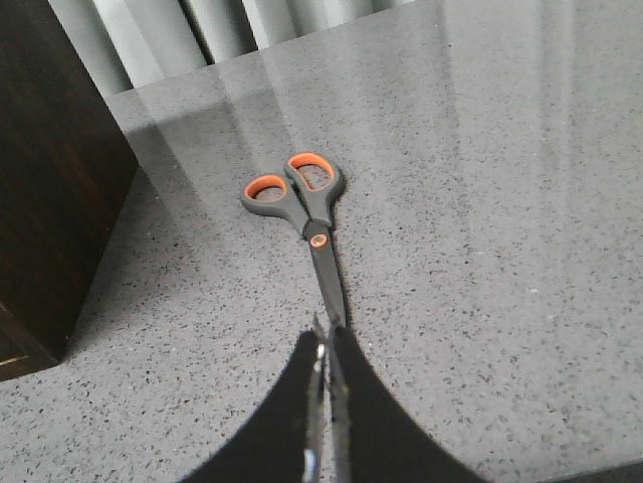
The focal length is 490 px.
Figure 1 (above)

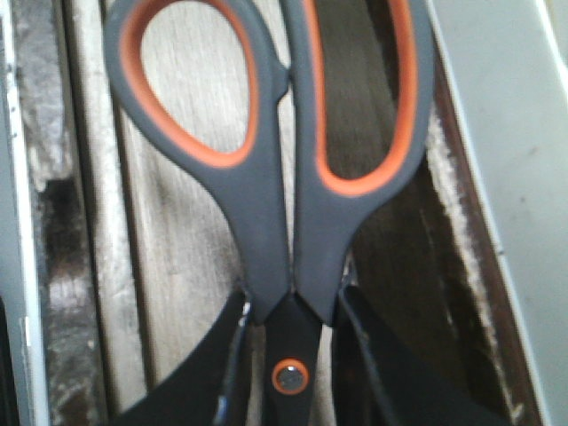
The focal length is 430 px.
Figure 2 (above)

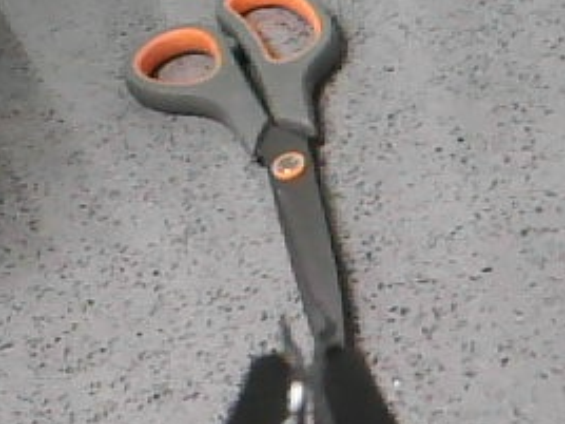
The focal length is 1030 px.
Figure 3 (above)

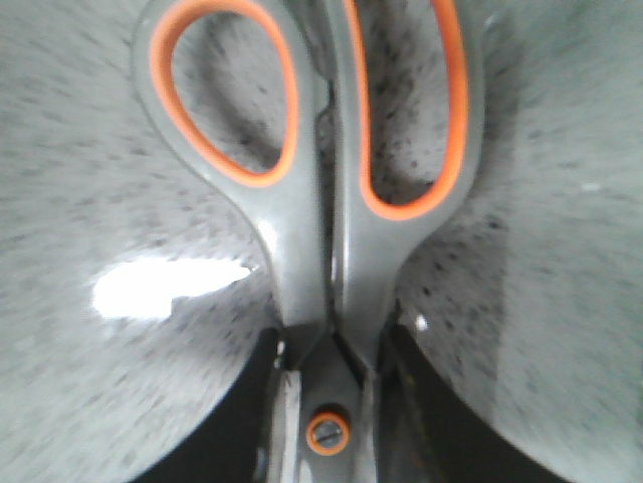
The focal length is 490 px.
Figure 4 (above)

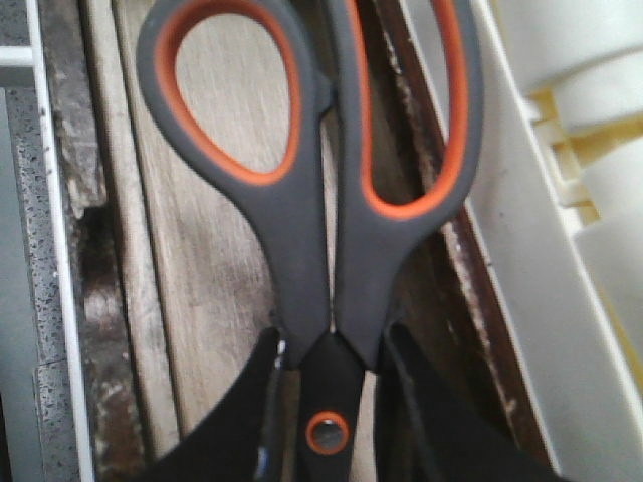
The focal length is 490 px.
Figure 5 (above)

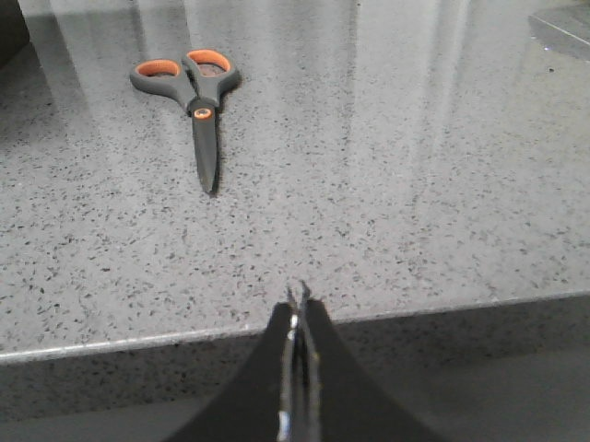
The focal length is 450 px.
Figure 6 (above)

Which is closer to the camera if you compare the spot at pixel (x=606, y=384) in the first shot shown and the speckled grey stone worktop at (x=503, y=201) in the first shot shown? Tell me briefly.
The spot at pixel (x=606, y=384) in the first shot shown is in front.
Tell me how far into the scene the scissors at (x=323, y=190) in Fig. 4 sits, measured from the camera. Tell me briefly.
11.4 cm or so.
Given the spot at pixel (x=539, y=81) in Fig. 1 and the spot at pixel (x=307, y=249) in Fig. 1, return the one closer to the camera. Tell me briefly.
The spot at pixel (x=307, y=249) in Fig. 1 is closest.
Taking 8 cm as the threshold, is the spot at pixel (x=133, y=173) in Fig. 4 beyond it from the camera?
yes
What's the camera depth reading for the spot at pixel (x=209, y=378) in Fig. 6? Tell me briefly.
The depth is 17.0 cm.
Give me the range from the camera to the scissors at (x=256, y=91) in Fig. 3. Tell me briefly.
I'd estimate 35.5 cm.
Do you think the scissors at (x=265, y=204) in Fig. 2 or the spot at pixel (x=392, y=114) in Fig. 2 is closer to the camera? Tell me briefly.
The scissors at (x=265, y=204) in Fig. 2, by the look of it.
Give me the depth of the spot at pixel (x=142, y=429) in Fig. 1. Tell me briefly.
It's 24.9 cm away.
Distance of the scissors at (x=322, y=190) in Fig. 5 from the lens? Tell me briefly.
10.6 cm from the camera.
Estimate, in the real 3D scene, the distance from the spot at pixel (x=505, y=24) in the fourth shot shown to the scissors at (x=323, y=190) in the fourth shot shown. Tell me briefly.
Best guess: 7.3 cm.
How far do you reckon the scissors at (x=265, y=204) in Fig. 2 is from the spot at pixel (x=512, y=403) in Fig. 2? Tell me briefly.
That's roughly 7.3 cm.
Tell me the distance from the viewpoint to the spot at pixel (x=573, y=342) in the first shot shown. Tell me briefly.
It's 22.5 cm away.
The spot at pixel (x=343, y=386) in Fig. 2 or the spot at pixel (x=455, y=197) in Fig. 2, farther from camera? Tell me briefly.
I think the spot at pixel (x=455, y=197) in Fig. 2.
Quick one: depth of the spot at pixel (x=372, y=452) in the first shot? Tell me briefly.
I'd say 6.7 cm.
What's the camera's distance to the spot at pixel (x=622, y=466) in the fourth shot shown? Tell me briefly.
15.0 cm, roughly.
